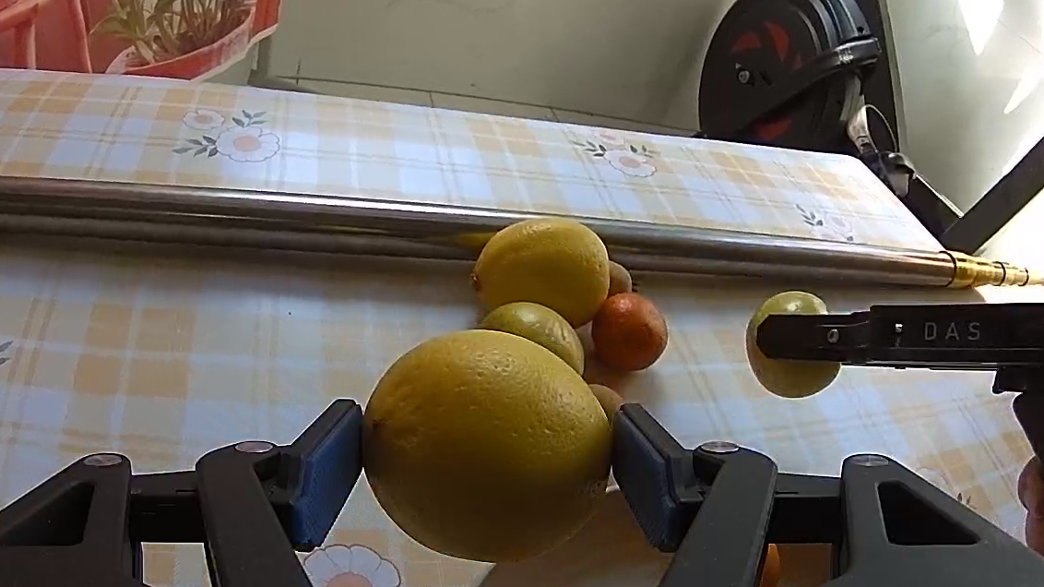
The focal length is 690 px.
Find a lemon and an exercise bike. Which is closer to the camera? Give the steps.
Lemon: at (484, 437), depth ~ 12.6 cm
Exercise bike: at (801, 63), depth ~ 117.5 cm
Comparison: 12.6 < 117.5
Answer: lemon
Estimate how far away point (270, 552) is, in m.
0.070
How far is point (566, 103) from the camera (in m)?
1.615
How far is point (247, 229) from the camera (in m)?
0.310
